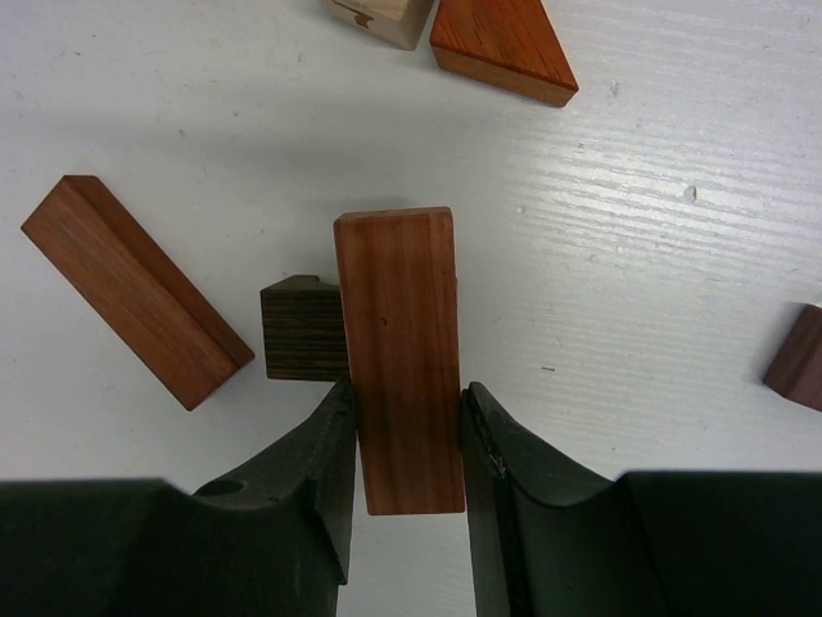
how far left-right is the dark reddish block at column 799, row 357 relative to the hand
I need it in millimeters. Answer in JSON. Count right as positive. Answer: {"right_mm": 122}
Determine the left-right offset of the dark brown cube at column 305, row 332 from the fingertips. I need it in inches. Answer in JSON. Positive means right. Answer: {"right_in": -1.3}
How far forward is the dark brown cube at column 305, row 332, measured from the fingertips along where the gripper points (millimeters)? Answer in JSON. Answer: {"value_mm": 17}
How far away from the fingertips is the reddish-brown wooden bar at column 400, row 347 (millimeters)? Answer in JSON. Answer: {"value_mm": 23}
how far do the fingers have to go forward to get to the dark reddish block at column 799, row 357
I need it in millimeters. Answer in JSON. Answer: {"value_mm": 11}
